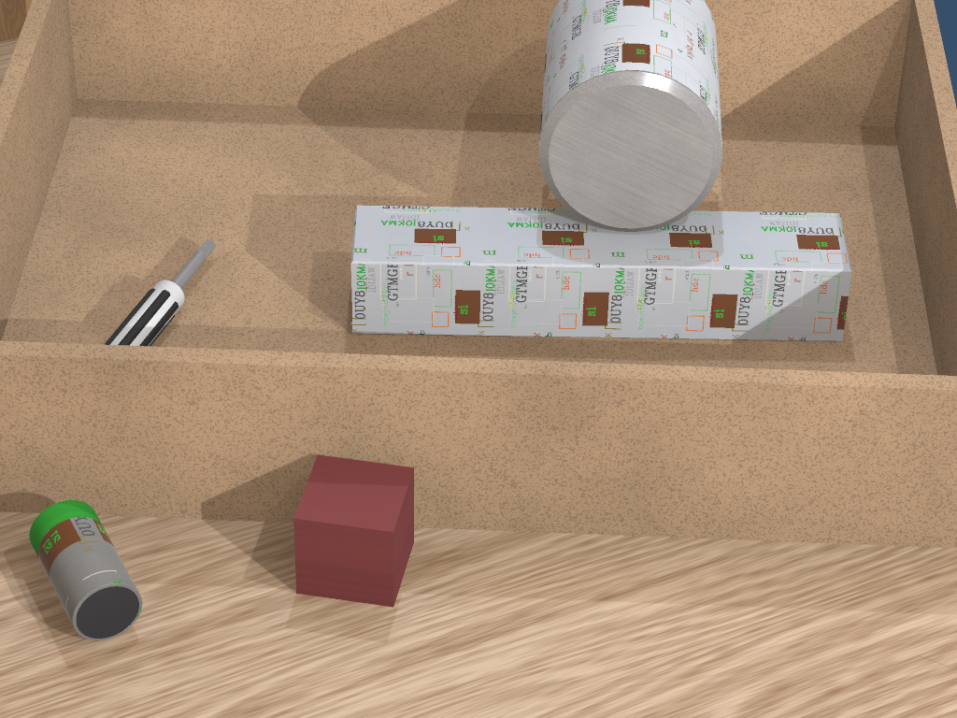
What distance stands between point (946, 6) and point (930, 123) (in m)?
1.970

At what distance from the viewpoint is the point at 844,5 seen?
1.135 meters

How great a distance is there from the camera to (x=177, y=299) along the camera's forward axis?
103.9cm

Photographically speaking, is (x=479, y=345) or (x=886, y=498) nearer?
(x=886, y=498)

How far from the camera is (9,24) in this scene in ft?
8.432

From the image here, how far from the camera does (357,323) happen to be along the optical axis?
1.035m

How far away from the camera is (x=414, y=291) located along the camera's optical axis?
102.5 centimetres

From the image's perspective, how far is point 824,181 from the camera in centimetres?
113.6

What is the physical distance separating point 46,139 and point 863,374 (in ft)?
1.317

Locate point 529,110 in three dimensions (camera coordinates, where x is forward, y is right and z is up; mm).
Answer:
(1176, 24, 116)

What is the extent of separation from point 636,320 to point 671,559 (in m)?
0.133

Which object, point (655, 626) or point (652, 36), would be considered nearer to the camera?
point (655, 626)

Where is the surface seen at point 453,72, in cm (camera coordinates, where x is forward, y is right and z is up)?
(116.5, -1.1, 13.3)

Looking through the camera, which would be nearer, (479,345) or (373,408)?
(373,408)

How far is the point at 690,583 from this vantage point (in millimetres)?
926

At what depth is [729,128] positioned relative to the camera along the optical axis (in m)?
1.170

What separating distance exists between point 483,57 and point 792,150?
14.8 cm
